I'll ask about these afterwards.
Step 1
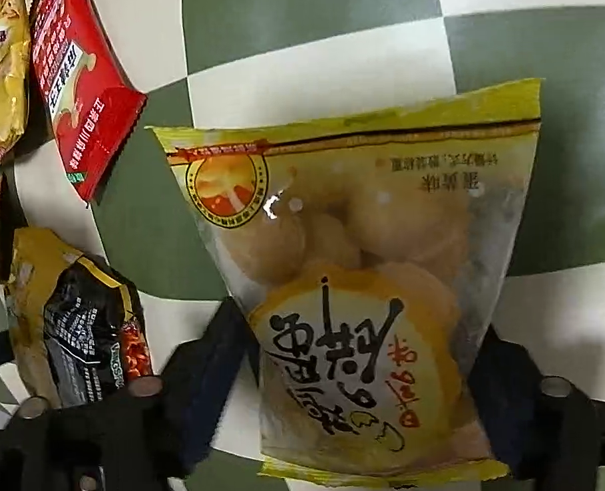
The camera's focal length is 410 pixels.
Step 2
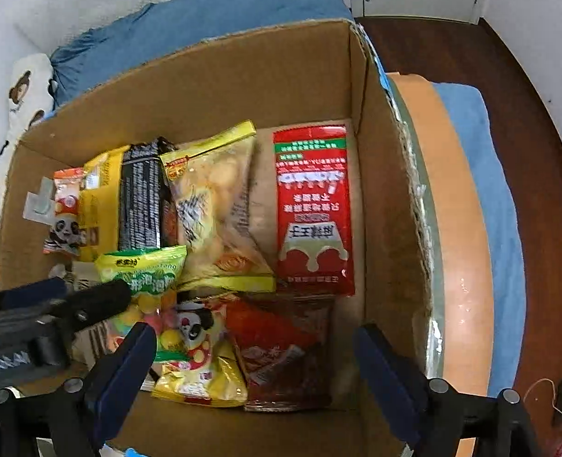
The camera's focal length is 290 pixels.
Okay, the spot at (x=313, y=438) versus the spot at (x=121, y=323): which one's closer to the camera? the spot at (x=313, y=438)
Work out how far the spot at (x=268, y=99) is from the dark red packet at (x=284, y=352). approx. 184 mm
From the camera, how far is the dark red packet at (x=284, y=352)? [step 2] approx. 190 mm
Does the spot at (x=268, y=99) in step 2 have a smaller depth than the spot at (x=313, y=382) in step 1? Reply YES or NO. NO
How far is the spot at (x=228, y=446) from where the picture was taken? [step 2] approx. 132 mm
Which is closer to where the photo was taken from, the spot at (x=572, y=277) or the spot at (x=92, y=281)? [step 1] the spot at (x=572, y=277)
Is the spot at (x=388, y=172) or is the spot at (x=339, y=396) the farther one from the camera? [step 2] the spot at (x=339, y=396)
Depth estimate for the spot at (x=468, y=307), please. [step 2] approx. 176 mm
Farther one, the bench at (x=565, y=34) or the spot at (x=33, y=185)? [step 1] the spot at (x=33, y=185)
